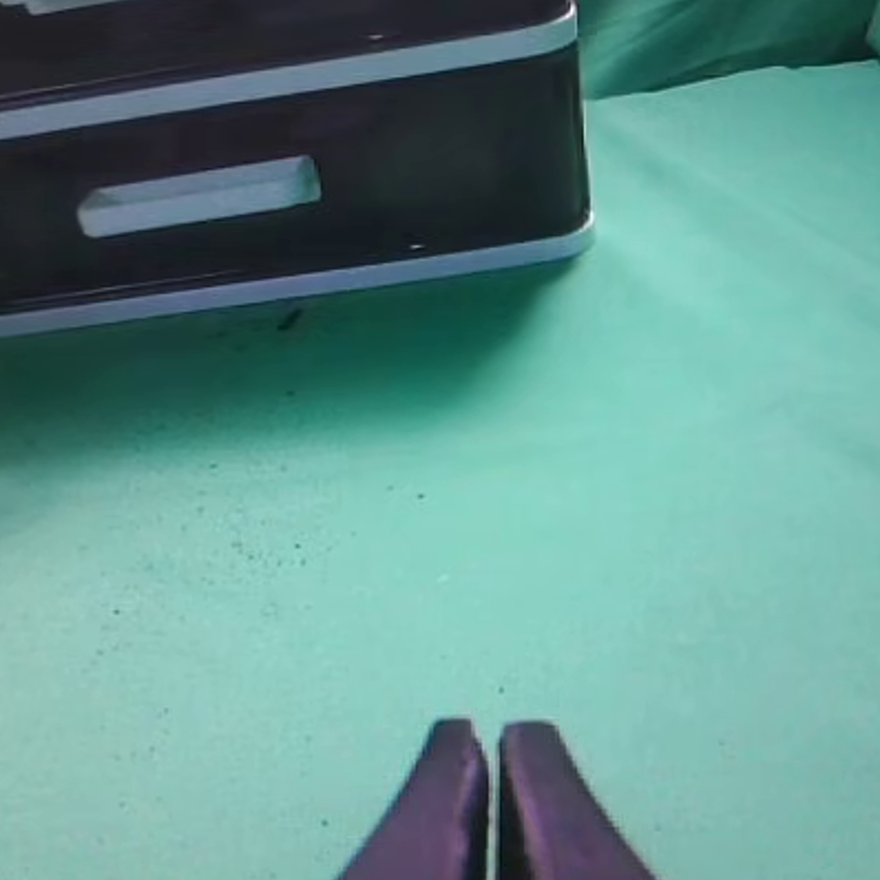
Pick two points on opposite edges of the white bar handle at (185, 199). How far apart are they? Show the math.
Real size ≈ 10.0 cm
Edge pixels: (78, 216), (318, 179)
Apparent size = √((318 − 78)² + (216 − 179)²) = 243 px
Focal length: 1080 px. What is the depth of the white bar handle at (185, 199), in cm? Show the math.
Distance from the camera = focal length × real size / apparent size = 1080 × 10.0 / 243 = 44.4 cm
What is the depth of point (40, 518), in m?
0.393
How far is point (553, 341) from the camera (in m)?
0.430
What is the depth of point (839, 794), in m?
0.252
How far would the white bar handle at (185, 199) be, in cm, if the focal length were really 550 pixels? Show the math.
Distance from the camera = focal length × real size / apparent size = 550 × 10.0 / 243 = 22.6 cm
